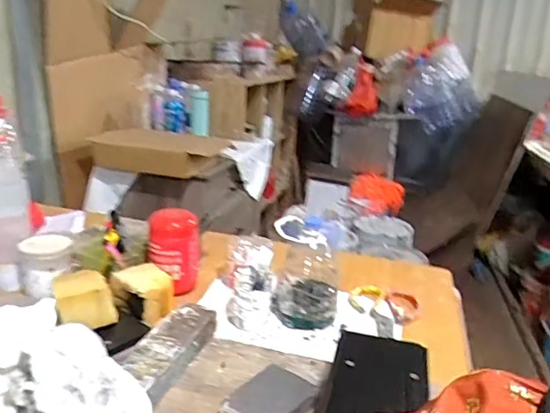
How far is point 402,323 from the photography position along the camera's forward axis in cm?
84.4

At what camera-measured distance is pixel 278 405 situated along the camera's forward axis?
58.3cm

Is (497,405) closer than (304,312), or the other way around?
(497,405)

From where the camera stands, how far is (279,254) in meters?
0.864

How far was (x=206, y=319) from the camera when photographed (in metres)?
0.721

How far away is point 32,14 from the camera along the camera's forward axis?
1.738m

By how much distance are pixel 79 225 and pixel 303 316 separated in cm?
64.6

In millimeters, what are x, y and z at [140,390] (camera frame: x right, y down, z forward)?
(-146, 200, 549)

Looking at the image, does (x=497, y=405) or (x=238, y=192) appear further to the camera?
(x=238, y=192)

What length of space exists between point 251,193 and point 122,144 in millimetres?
685

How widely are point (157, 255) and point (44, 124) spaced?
1063mm

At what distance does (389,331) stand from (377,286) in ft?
0.468

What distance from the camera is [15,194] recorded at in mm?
870

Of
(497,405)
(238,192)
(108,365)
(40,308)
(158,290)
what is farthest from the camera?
(238,192)

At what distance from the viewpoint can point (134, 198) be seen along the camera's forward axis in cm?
181.5

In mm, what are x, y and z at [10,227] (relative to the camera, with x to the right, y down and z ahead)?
(-469, 38, 885)

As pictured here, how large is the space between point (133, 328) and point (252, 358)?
7.26 inches

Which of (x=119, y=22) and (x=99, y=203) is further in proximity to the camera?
(x=119, y=22)

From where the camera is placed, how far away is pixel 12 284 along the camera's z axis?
855 millimetres

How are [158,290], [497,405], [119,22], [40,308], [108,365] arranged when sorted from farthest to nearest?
[119,22]
[158,290]
[40,308]
[108,365]
[497,405]

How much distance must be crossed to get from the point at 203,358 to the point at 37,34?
1508 mm

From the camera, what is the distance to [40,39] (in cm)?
178.9

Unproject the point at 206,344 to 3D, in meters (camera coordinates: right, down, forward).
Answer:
(-0.097, 0.195, 0.722)
